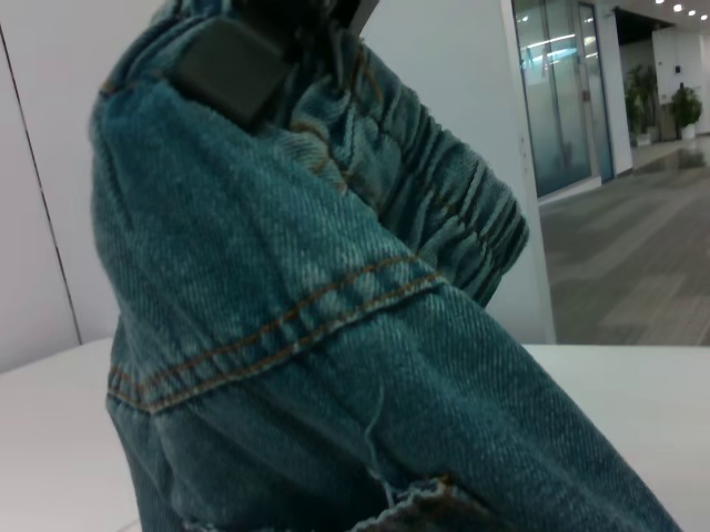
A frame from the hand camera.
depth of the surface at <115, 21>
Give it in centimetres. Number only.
82.0

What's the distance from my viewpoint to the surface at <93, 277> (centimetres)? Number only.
96.1

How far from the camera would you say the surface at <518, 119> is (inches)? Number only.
24.5

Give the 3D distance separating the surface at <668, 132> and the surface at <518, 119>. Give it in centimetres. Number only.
423.0

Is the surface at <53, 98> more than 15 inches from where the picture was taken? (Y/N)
Y

